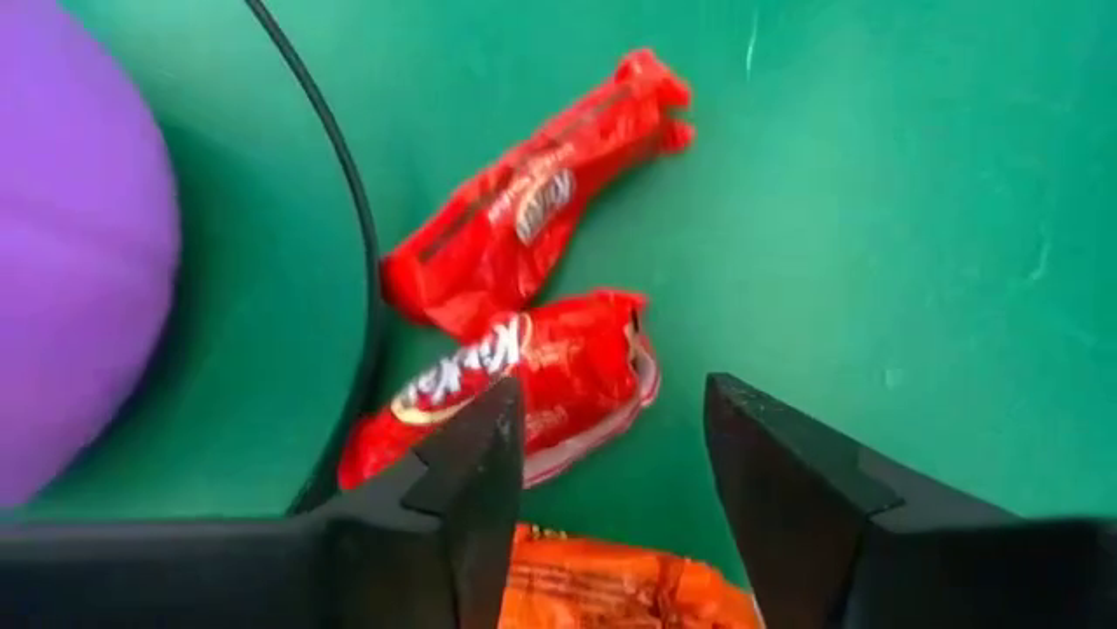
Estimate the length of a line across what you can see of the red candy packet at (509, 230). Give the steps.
Real span ≈ 8.5 cm
Endpoints: (414, 321), (672, 76)
Apparent span = √((672 − 414)² + (321 − 76)²) = 356 px
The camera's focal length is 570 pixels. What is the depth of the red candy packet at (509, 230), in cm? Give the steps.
Distance from the camera = focal length × real span ÷ apparent span = 570 × 8.5 ÷ 356 = 13.6 cm
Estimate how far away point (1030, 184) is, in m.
0.129
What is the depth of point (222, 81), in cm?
17.2
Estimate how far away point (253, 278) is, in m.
0.158
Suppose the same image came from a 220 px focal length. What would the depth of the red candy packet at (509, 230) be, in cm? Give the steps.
Distance from the camera = focal length × real span ÷ apparent span = 220 × 8.5 ÷ 356 = 5.3 cm
